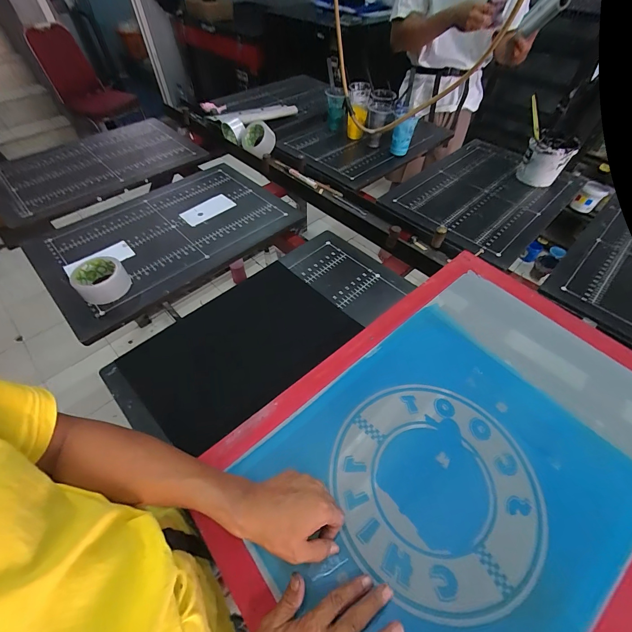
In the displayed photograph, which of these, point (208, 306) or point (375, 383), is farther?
point (208, 306)

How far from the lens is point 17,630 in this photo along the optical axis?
0.570ft

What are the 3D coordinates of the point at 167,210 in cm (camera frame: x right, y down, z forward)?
(-42.9, -30.6, 89.7)

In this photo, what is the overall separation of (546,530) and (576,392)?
30.5cm

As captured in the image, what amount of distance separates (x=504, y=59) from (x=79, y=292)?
1.626 m

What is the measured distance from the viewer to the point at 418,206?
91.7 centimetres

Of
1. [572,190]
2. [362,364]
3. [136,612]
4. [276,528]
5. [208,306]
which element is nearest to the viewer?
[136,612]

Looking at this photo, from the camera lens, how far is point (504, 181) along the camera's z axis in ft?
3.331

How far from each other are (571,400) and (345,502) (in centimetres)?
48.5

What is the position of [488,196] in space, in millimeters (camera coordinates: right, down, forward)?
(526, -364, 947)

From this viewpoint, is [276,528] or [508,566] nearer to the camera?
[276,528]

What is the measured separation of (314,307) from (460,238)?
0.445 m

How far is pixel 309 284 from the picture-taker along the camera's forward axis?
0.705m

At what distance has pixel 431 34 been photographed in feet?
3.767

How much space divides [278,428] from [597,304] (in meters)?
0.739

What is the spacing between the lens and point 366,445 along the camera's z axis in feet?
1.472

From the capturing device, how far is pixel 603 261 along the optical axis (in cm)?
77.8

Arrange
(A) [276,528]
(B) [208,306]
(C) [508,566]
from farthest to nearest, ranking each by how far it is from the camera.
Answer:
1. (B) [208,306]
2. (C) [508,566]
3. (A) [276,528]

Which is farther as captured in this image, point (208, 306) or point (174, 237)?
point (174, 237)

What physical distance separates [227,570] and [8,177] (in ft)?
4.315

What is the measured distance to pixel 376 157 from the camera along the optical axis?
1140mm

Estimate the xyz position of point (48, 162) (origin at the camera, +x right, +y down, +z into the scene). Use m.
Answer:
(-0.930, -0.533, 1.079)

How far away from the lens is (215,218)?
34.32 inches
